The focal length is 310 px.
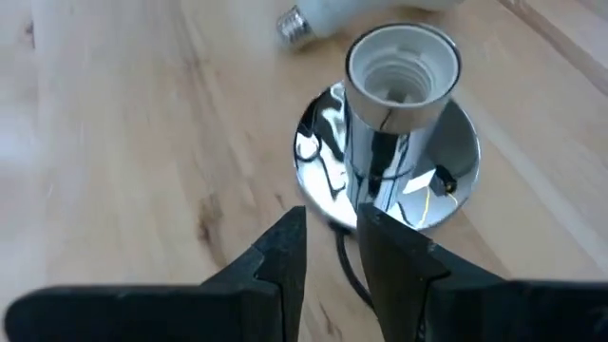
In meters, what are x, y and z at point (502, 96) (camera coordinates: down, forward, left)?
(-0.046, 0.186, -0.122)

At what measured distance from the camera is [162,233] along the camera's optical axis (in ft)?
0.58

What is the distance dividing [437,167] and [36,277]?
23.3 cm

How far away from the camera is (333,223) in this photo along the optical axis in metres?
0.17

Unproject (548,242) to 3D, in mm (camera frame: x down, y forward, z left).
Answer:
(35, 150, -121)

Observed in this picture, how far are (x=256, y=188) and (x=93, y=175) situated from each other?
4.40 inches

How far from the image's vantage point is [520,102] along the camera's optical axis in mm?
183

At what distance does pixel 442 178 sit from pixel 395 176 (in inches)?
1.15

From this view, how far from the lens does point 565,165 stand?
0.538 feet

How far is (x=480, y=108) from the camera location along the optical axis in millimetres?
185

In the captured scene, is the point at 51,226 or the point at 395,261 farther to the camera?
the point at 51,226

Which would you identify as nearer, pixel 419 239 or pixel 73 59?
pixel 419 239

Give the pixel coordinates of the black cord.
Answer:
(346,260)

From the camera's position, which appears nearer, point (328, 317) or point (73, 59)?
point (328, 317)

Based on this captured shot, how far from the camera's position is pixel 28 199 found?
0.657 ft

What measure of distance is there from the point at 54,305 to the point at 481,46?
24.5cm

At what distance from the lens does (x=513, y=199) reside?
0.527 ft

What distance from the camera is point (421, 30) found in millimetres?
113
